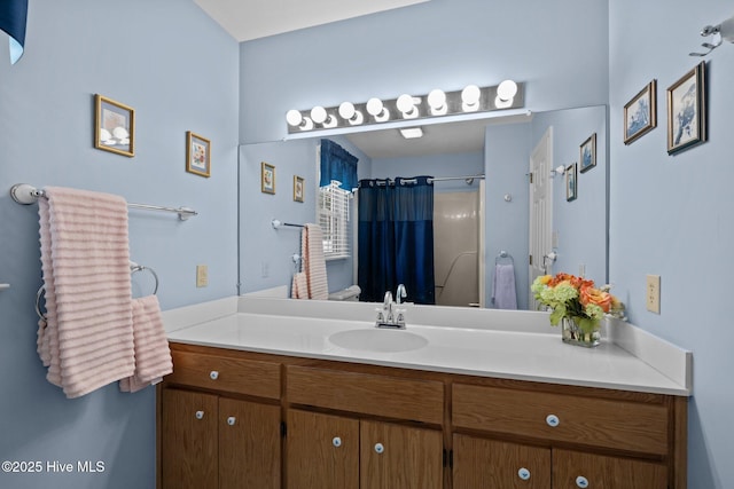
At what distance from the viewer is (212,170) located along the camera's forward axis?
1.92 metres

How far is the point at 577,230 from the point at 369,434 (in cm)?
120

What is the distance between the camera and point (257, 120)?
2098mm

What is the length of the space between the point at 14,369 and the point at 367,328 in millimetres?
1240

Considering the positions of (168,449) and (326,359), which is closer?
(326,359)

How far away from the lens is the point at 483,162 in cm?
172

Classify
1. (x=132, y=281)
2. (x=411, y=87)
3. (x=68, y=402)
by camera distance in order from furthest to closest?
(x=411, y=87), (x=132, y=281), (x=68, y=402)

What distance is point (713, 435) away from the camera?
0.88 m

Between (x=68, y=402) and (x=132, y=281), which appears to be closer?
(x=68, y=402)

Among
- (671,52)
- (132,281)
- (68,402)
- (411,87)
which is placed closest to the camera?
(671,52)

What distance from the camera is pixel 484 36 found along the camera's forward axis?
1702mm

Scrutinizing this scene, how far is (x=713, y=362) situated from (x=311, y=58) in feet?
6.79

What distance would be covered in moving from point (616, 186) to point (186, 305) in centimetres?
197

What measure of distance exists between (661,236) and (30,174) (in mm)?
2003

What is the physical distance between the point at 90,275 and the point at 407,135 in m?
1.45

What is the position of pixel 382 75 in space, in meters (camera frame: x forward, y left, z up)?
(1.86, -0.08, 0.88)

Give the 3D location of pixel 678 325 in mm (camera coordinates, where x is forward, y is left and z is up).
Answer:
(1031, -896, -234)

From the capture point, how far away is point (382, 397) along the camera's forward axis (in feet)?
4.06

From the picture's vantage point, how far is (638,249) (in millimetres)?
1256

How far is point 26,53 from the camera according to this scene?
1.14m

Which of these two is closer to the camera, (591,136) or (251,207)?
(591,136)

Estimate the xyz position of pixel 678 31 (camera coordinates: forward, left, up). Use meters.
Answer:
(1.01, -0.87, 0.60)

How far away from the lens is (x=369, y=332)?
1.65 m
